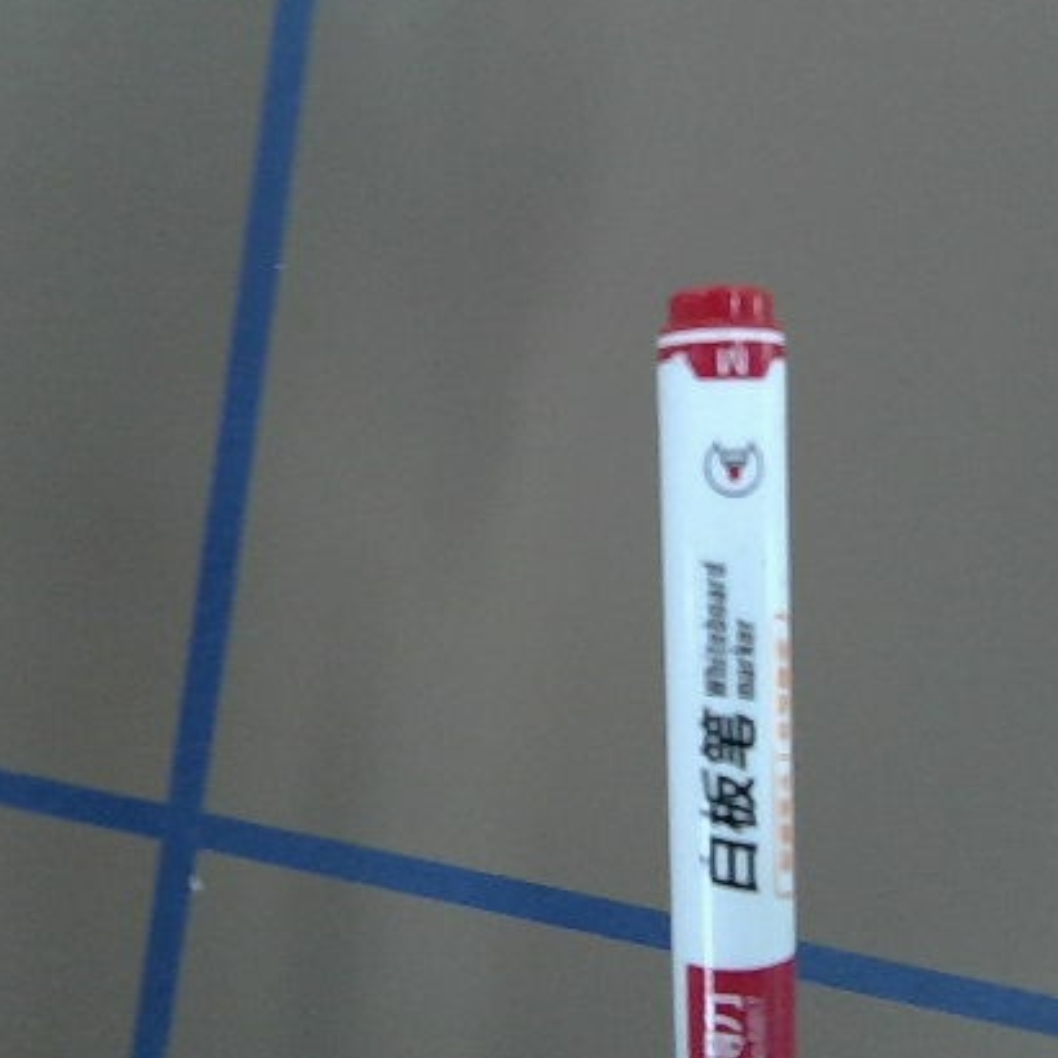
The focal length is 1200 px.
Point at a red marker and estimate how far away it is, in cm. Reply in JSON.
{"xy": [721, 365], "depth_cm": 13.1}
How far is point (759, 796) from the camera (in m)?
0.132
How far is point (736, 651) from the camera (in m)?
0.131
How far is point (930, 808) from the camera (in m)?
0.297
